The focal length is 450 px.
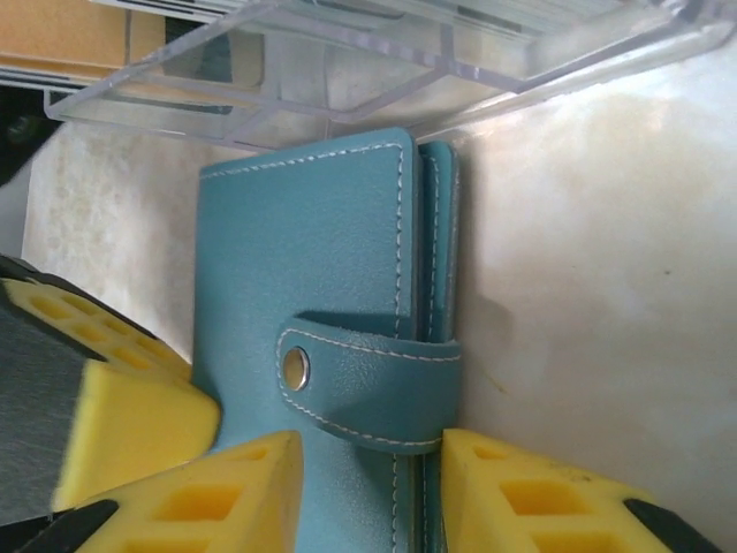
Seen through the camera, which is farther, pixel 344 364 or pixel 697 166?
pixel 344 364

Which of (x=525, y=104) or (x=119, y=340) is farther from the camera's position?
(x=119, y=340)

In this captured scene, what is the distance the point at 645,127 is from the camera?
2.95 inches

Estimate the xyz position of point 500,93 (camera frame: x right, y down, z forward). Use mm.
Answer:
(27, -39, 94)

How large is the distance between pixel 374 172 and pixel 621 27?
0.05 m

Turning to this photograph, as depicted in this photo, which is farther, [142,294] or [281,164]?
[142,294]

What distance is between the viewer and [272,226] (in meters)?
0.11

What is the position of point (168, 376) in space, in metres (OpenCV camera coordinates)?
(-0.056, 0.026, 0.125)

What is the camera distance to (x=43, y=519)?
10.2cm

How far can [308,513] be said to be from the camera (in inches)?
4.22

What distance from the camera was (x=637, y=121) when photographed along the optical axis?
7.6 centimetres

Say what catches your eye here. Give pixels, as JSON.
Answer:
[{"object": "clear card rack", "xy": [380, 58]}]

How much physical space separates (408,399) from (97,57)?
0.301 feet

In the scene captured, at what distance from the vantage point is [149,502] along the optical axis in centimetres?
6.4

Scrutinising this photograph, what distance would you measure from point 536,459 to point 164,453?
0.09m

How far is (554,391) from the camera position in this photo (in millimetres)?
84

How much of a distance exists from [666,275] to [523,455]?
38mm

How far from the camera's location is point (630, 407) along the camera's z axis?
0.07 m
